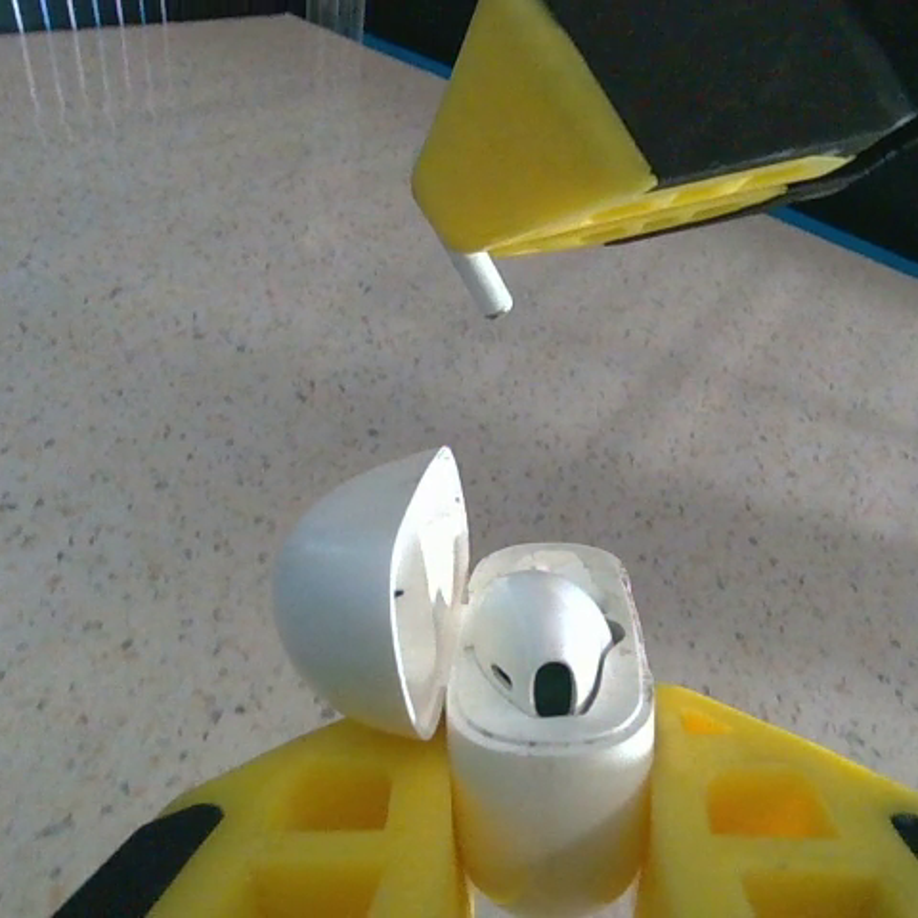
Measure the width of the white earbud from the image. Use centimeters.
1.4

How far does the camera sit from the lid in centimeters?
6.4

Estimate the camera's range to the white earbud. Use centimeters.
6.8

